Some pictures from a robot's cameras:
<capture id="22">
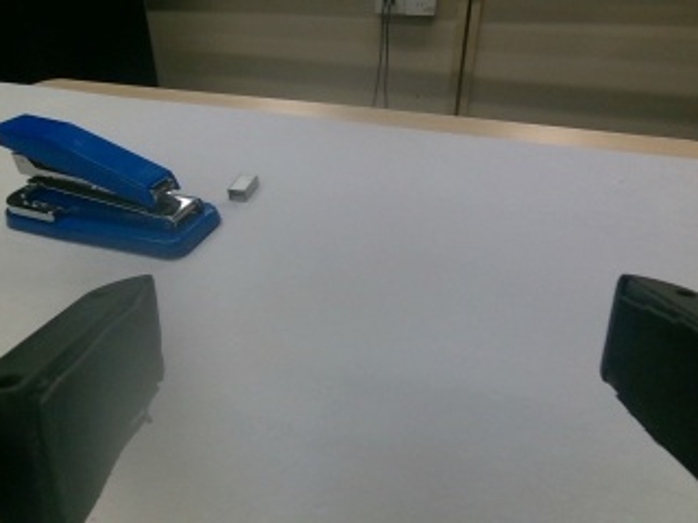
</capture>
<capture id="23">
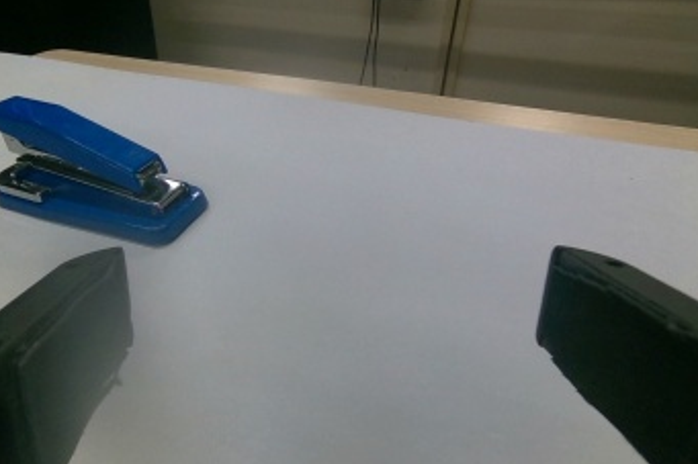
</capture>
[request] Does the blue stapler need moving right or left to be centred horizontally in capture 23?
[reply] right
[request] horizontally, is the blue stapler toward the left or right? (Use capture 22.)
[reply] left
